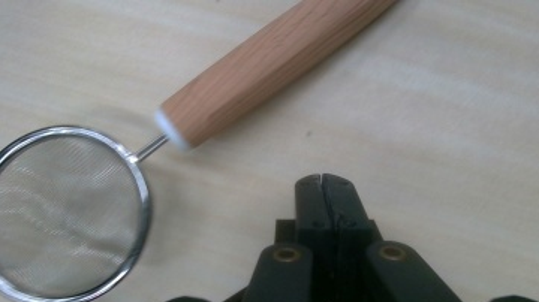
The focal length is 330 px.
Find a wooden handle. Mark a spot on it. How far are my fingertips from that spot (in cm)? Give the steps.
Where the fingertips would meet: at (316, 204), depth ≈ 11.2 cm
Wooden handle: at (297, 41), depth ≈ 12.8 cm
Ahead = object depth - fingertip depth = 12.8 - 11.2 = 1.6 cm
Right of the fingertips ≈ -0.6 cm
Down from the fingertips ≈ -6.3 cm
Distance = sqrt(ahead^2 + right^2 + down^2) = sqrt(1.6^2 + (-0.6)^2 + (-6.3)^2) = 6.5 cm
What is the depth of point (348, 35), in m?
0.134
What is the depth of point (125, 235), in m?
0.146
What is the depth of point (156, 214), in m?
0.153
